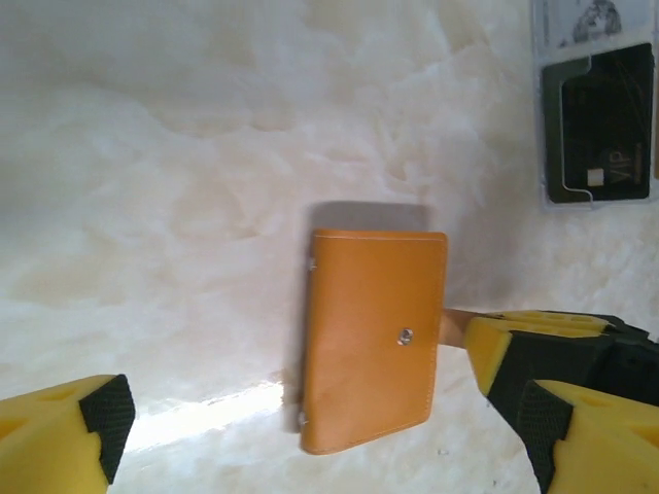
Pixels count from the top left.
<question>Quick one: in the image, is the dark card at x=599, y=129 down or up from the stud?
(A) up
(B) down</question>
<answer>A</answer>
<question>Tell me which way the paler card at x=592, y=21 should move sideways to be centred in the frame.
(A) right
(B) left</question>
<answer>B</answer>
<question>In this photo, with respect to the paler card at x=592, y=21, does the stud appear left or right?
(A) left
(B) right</question>
<answer>A</answer>
<question>gripper close to the holder at x=376, y=340: should it move right or left to back off?
(A) left
(B) right</question>
<answer>A</answer>
